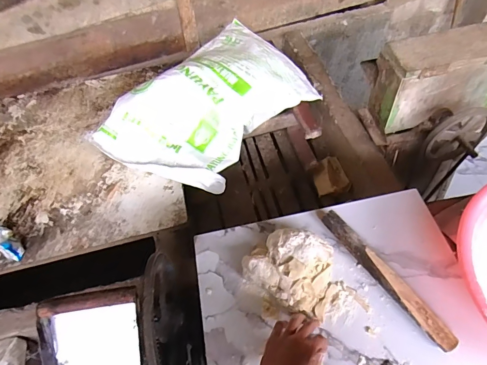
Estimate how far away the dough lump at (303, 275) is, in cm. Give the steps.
Edges: (271, 233), (322, 322)
True span ≈ 19.1 cm
Apparent span = √((322 − 271)² + (322 − 233)²) = 103 px
Focal length ≈ 360 px
Distance from the camera = focal length × true span ÷ apparent span = 360 × 19.1 ÷ 103 = 66.8 cm
